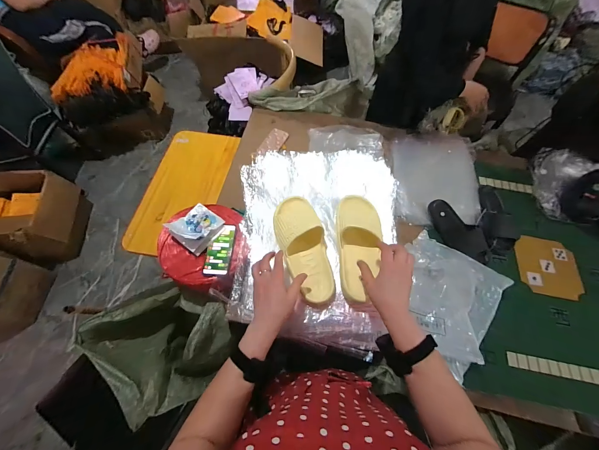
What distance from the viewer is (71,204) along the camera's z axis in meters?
1.622

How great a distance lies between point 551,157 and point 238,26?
227.4cm

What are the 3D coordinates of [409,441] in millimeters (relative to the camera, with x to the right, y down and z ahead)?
(125, 247, 296)

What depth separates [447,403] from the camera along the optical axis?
391 mm

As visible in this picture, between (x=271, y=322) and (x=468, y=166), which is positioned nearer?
(x=271, y=322)

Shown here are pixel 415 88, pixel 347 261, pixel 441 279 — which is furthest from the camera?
pixel 415 88

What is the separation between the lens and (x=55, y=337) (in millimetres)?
1438

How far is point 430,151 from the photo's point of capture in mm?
1125

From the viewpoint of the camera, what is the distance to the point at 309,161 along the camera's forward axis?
706 millimetres

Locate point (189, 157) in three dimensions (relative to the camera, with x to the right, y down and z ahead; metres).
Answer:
(-0.482, -0.296, 1.135)

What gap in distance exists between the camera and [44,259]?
144.8 centimetres

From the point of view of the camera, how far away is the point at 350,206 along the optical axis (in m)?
0.645

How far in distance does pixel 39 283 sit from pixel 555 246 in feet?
8.128

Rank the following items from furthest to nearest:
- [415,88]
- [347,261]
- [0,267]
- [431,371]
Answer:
1. [0,267]
2. [415,88]
3. [347,261]
4. [431,371]

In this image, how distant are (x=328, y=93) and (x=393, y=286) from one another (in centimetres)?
110.1

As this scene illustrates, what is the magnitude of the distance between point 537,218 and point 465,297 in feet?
1.981

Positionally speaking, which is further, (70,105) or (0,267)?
(70,105)

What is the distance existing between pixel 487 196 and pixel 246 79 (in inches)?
53.44

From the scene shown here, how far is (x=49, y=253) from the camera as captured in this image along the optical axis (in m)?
1.467

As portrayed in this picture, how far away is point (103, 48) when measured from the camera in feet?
5.881

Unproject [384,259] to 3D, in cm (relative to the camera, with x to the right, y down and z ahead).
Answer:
(15.9, 6.4, 48.7)

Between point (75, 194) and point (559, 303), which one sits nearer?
point (559, 303)

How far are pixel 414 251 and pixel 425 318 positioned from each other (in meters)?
0.222
